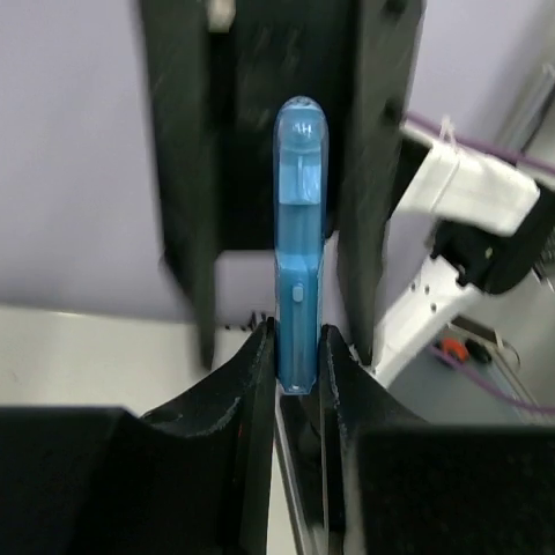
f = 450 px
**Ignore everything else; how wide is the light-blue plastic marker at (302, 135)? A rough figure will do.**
About 12 mm

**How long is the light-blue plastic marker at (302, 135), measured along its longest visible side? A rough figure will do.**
About 80 mm

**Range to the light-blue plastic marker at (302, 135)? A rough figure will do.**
About 101 mm

